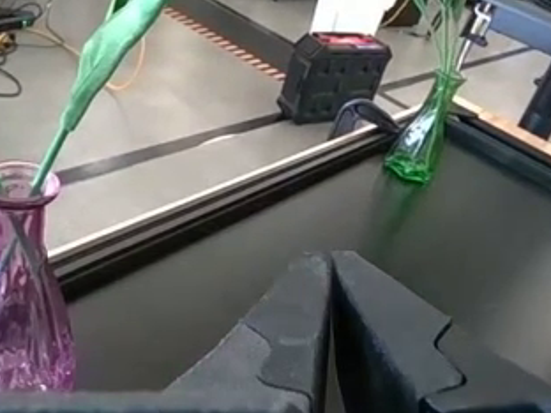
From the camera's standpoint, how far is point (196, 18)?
3445mm

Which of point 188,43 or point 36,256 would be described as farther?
point 188,43

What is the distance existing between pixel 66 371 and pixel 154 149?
1.90 metres

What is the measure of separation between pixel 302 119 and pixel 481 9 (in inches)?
60.82

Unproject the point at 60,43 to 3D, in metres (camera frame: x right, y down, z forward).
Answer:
(-1.022, -0.779, 2.687)

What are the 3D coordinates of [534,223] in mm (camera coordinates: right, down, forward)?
(301, 19, 662)

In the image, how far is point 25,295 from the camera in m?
0.27

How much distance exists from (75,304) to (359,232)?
274 millimetres

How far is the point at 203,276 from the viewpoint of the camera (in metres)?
0.45

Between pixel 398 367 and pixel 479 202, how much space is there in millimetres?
643

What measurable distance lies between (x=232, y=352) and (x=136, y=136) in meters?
2.21

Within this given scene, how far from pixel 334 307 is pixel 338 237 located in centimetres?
45.0

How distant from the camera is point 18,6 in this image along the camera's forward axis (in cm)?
285.0

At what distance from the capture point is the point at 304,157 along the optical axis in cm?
61.4

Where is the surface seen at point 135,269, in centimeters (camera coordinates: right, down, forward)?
(-10.5, 4.6, 43.1)

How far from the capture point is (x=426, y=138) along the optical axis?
0.67 meters

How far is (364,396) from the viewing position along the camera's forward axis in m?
0.08

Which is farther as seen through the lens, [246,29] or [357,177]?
[246,29]

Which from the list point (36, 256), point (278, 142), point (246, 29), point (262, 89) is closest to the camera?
point (36, 256)

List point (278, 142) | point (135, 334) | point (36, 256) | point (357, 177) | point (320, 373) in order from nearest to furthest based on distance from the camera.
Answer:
1. point (320, 373)
2. point (36, 256)
3. point (135, 334)
4. point (357, 177)
5. point (278, 142)

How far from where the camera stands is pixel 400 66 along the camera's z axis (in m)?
3.67

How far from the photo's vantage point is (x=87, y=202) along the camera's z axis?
1.80 m

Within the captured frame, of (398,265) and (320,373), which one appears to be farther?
(398,265)
